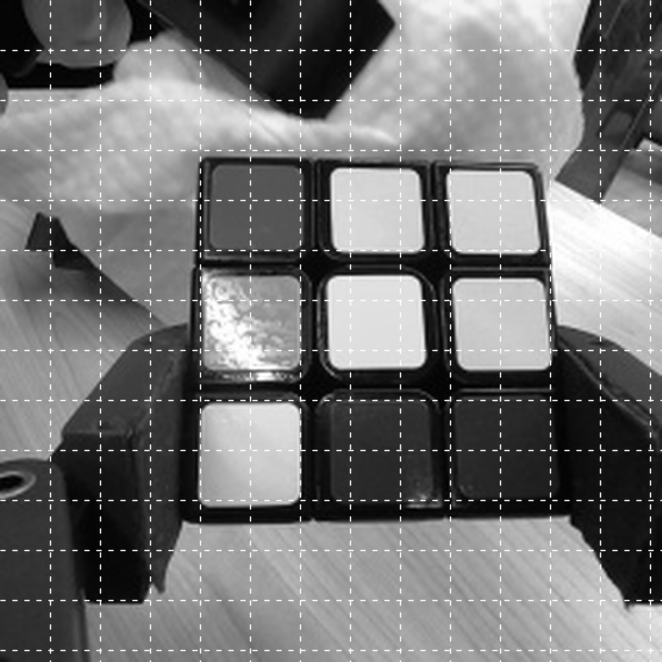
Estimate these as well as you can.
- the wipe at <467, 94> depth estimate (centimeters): 11
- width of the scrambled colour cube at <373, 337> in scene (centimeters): 5
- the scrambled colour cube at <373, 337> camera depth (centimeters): 9
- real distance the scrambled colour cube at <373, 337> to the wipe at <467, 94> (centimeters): 5
